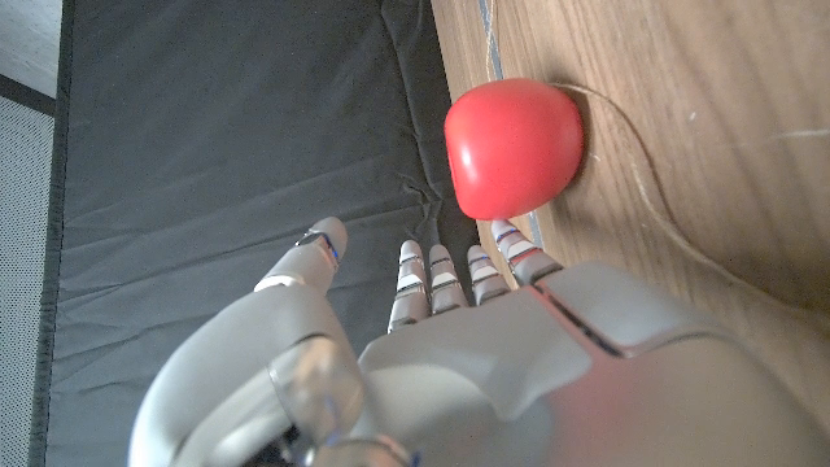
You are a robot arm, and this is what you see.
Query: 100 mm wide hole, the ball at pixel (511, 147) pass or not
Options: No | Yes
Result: Yes
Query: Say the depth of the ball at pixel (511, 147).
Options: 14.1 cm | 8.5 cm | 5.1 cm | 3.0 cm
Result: 14.1 cm
